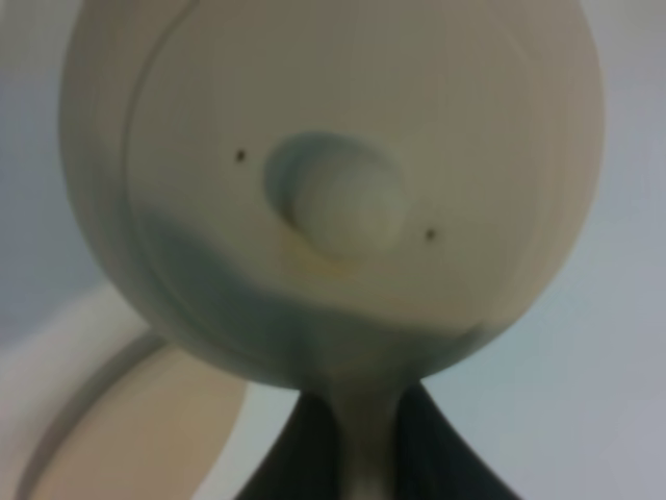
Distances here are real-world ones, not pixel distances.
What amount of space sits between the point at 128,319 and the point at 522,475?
302 mm

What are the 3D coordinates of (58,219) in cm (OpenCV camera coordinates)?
(-6.2, -0.8, 14.4)

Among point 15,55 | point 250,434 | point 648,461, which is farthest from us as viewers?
point 648,461

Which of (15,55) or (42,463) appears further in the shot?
(42,463)

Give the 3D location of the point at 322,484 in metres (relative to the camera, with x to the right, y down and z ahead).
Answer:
(-0.001, 0.033, 0.089)

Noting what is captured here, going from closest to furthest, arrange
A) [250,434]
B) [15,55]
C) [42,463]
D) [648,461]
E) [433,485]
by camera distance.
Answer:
1. [433,485]
2. [15,55]
3. [42,463]
4. [250,434]
5. [648,461]

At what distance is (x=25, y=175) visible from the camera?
0.132 metres

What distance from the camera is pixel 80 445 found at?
18.6 cm

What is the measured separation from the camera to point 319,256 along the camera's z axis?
0.141 metres

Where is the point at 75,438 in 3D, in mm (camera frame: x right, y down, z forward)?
(-74, 53, 183)

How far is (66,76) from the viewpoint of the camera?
5.13 inches

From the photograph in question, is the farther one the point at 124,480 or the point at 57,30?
the point at 124,480

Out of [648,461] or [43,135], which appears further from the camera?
[648,461]

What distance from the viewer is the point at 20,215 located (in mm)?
135

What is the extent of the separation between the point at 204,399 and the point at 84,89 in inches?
5.34

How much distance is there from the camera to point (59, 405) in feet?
0.563

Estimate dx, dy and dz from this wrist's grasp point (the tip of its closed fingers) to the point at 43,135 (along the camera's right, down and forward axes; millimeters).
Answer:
(-65, -55, 12)

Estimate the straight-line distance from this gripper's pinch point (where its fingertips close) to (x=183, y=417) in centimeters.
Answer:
12.6

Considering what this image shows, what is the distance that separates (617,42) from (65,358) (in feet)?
0.784

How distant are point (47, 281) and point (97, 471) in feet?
0.260

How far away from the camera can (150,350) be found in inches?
7.60

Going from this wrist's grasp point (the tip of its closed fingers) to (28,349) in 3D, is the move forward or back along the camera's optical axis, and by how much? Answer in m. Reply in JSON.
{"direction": "forward", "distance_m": 0.033}

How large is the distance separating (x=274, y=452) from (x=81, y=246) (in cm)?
8.5

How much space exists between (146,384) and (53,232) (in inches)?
2.82

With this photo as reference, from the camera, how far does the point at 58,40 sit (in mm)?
125

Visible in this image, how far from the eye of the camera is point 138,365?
7.55 inches

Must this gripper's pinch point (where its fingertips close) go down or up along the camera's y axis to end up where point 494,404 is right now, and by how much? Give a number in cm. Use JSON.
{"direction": "down", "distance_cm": 5.7}
